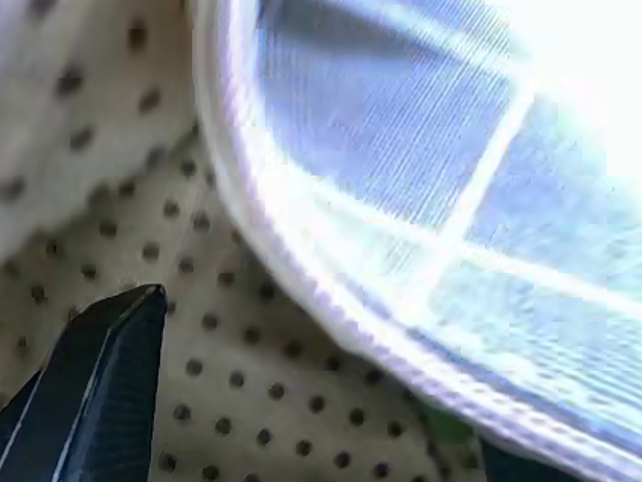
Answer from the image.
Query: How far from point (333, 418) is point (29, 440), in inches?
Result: 3.2 inches or so.
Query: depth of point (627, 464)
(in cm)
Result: Around 6.4 centimeters.
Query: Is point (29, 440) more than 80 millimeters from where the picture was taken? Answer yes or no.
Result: No.
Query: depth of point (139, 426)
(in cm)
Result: Estimated at 7.9 centimeters.
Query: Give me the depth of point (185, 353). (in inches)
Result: Approximately 5.0 inches.
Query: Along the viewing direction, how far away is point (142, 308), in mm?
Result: Close to 84 millimeters.
